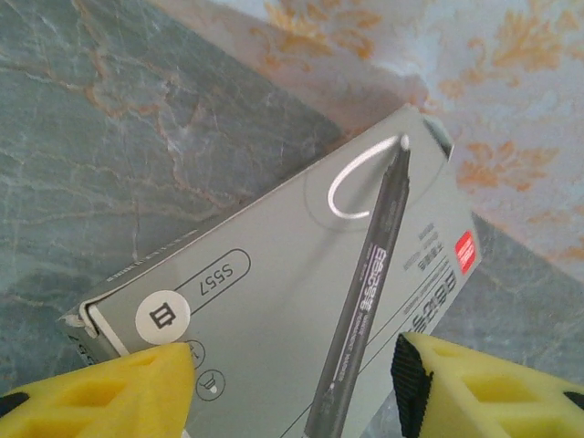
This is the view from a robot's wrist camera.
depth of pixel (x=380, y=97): 18 centimetres
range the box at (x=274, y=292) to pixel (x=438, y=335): 13 centimetres
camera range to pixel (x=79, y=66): 12 centimetres
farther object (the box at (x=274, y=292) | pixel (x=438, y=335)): Pixel (x=438, y=335)
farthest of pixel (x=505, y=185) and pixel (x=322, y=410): Pixel (x=505, y=185)
